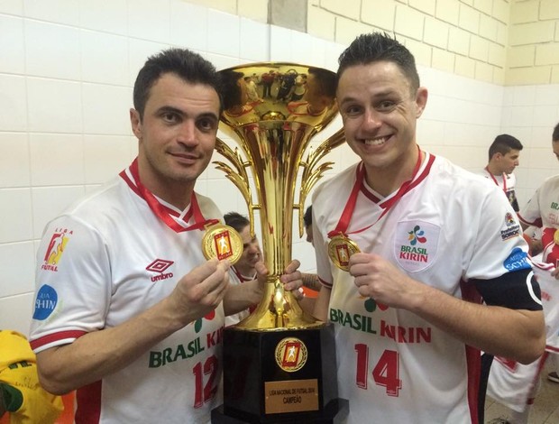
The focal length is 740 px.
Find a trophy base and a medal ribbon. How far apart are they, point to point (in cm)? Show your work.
Trophy base: at (280, 376), depth ~ 124.1 cm
Medal ribbon: at (353, 199), depth ~ 136.1 cm
Offset in the image plane ~ 32.6 cm
Depth offset = 136.1 - 124.1 = 12.0 cm
Distance = sqrt(offset in the image plane**2 + depth offset**2) = sqrt(32.6**2 + 12.0**2) = 34.7 cm
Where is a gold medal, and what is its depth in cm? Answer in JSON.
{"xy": [222, 243], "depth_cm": 125.3}
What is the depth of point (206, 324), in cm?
132.4
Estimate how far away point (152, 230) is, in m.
1.277
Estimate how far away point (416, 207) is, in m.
1.288
